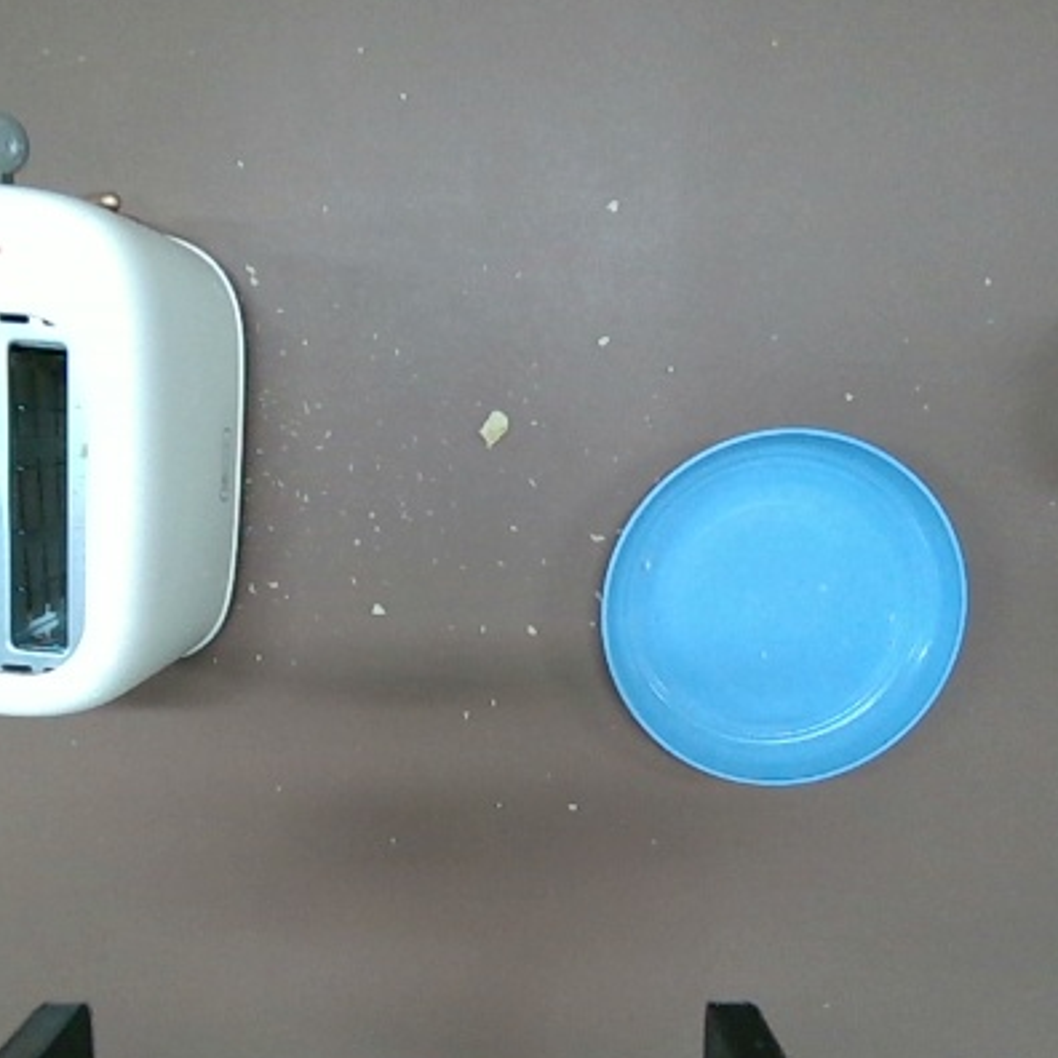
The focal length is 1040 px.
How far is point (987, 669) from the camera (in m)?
0.59
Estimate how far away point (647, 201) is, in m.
0.54
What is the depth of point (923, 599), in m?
0.57
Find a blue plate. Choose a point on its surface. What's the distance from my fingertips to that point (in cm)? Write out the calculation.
Where the fingertips would meet: pixel (403, 1025), depth ≈ 16.4 cm
Blue plate: pixel (784, 594), depth ≈ 57.9 cm
Ahead = object depth - fingertip depth = 57.9 - 16.4 = 41.5 cm
Right of the fingertips ≈ 18.7 cm
Down from the fingertips ≈ -8.5 cm
Straight-line distance = √(ahead² + right² + down²) = √(41.5² + 18.7² + (-8.5)²) = 46.3 cm
